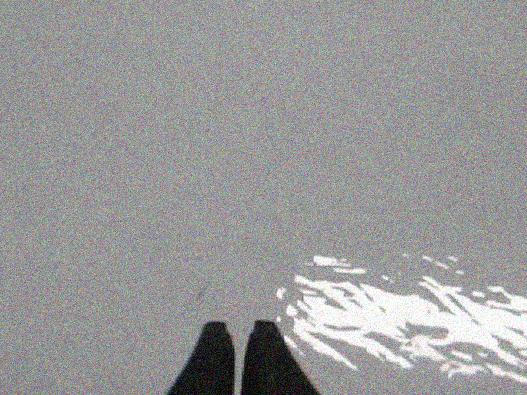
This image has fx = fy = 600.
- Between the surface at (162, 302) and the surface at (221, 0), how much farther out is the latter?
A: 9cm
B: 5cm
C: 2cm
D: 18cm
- A
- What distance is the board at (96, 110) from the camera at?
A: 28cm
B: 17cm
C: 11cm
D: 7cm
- A
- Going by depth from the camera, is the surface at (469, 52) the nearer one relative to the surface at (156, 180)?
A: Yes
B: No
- B
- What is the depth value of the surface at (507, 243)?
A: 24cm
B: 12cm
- A
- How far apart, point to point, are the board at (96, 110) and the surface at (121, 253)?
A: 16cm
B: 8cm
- B
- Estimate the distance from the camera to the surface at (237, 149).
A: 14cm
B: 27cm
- B
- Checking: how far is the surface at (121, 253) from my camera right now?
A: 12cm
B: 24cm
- B
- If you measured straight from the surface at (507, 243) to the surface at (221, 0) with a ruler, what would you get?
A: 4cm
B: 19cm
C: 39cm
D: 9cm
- B
